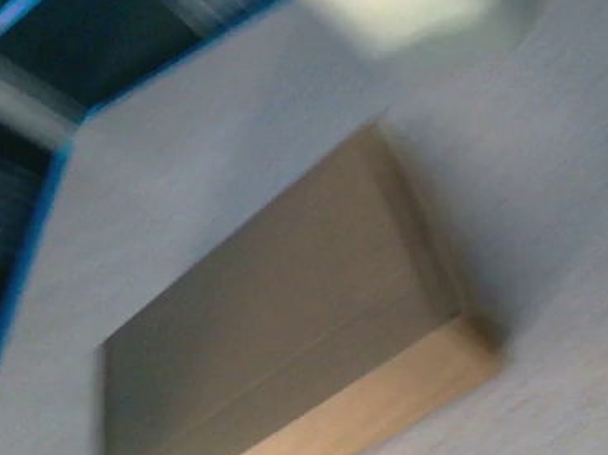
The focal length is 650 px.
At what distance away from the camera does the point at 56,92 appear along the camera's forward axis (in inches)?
36.26

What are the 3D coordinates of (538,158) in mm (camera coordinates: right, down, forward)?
(137, -41, 370)

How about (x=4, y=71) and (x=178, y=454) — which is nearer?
(x=178, y=454)

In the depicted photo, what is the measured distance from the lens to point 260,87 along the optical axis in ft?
2.049

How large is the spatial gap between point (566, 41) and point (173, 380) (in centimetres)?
33.0

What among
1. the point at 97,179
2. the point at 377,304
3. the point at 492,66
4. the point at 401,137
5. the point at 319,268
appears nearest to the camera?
the point at 377,304

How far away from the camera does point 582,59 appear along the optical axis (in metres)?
0.380

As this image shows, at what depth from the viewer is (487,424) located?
1.045 ft

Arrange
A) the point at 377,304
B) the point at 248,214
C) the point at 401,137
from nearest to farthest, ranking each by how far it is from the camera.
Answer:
the point at 377,304 < the point at 401,137 < the point at 248,214

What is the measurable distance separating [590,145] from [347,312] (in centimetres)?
16.5

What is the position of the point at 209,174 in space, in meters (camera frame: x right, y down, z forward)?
(-0.087, -0.049, 0.619)

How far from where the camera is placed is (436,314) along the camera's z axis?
11.94 inches

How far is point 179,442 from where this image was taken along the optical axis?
0.390 metres

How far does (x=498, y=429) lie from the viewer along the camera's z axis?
1.027 feet

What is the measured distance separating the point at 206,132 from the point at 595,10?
0.390 m

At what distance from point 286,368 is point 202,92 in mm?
426

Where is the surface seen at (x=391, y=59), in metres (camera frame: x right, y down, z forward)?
(0.064, -0.120, 0.468)

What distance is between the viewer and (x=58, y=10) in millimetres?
784

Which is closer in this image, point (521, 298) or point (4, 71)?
point (521, 298)

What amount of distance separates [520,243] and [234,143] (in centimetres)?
33.1

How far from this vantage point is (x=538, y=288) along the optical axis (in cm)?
33.4

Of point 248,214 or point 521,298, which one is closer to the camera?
point 521,298

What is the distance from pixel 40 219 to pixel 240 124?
0.406 m
